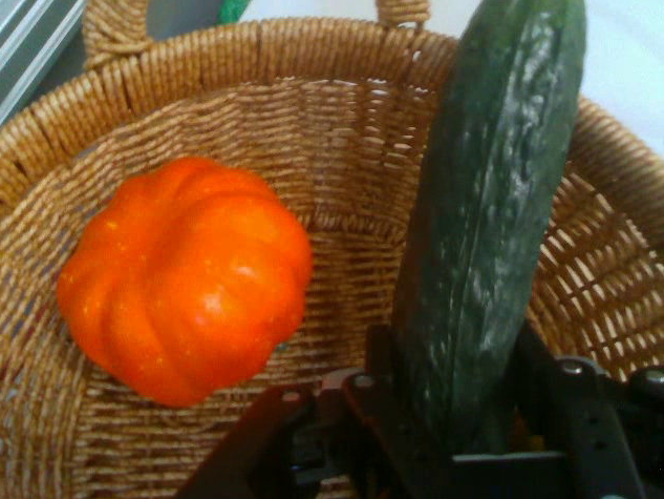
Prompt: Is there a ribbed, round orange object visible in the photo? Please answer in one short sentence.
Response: Yes, a ribbed, round orange object is visible.

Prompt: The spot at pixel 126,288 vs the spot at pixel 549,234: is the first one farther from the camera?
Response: no

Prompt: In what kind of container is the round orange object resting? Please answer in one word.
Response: Basket

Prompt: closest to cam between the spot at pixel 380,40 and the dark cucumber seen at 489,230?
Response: dark cucumber seen at 489,230

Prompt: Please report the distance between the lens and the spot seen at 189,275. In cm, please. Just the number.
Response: 17.8

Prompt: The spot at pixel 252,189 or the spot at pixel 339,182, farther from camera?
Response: spot at pixel 339,182

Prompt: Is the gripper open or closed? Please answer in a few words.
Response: Closed around the cucumber.

